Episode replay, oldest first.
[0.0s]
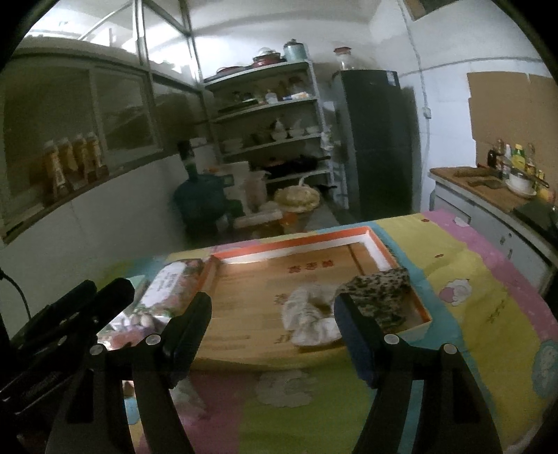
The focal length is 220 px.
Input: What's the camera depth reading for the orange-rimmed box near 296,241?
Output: approximately 386 millimeters
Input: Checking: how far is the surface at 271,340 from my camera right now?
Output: approximately 242 millimeters
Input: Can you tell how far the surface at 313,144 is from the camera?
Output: approximately 2019 millimeters
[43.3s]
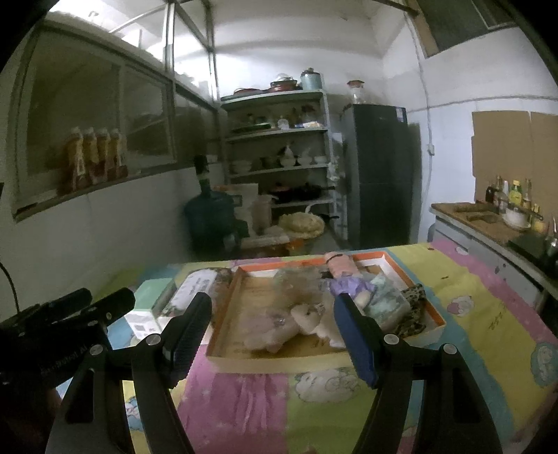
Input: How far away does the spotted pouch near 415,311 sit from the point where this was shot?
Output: approximately 230 millimeters
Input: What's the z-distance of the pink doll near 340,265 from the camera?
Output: approximately 333 millimeters
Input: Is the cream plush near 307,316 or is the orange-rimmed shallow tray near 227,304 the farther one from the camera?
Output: the orange-rimmed shallow tray
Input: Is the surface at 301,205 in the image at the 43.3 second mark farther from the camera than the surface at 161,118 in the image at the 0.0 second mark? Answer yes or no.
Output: yes
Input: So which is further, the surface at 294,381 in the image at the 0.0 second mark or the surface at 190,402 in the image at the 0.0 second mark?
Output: the surface at 294,381 in the image at the 0.0 second mark
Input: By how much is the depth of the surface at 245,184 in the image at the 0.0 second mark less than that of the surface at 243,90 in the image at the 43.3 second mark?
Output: 300 millimeters
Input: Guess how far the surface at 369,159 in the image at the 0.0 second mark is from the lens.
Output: approximately 1665 millimeters
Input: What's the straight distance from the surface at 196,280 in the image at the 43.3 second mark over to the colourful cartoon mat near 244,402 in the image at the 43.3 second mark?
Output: approximately 210 millimeters
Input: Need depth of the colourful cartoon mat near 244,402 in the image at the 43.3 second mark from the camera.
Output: approximately 183 millimeters
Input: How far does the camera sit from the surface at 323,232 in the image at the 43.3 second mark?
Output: approximately 1411 millimeters
